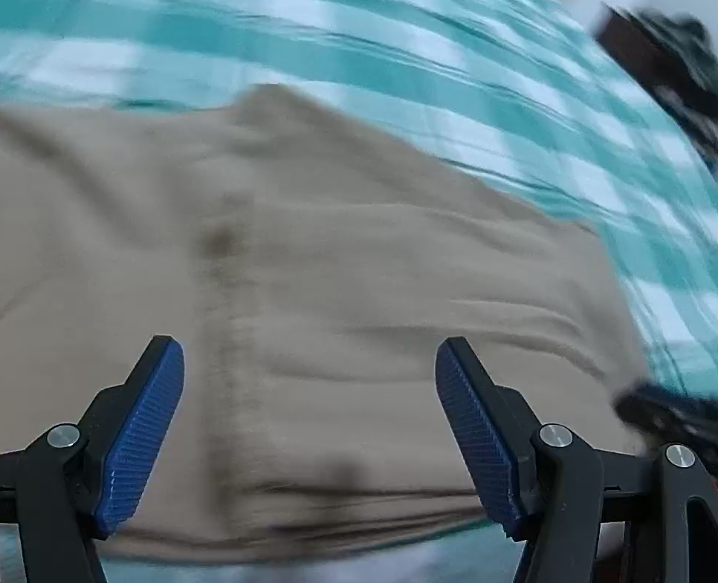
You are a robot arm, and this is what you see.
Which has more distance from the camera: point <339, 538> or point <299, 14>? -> point <299, 14>
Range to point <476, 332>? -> approx. 249 mm
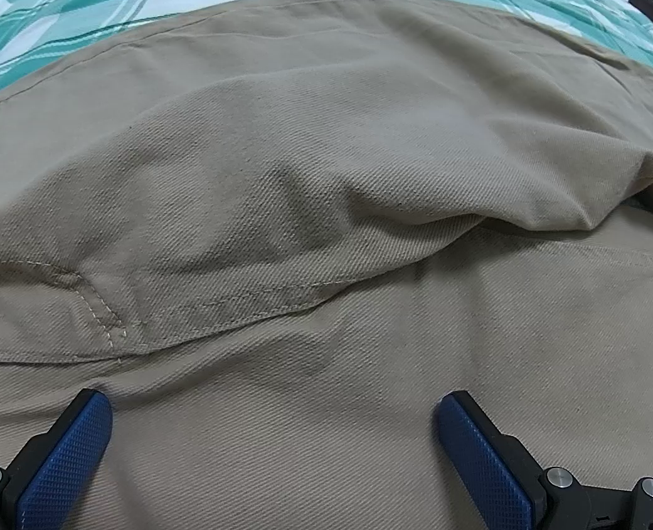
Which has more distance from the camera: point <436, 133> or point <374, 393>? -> point <436, 133>
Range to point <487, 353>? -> approx. 96 mm
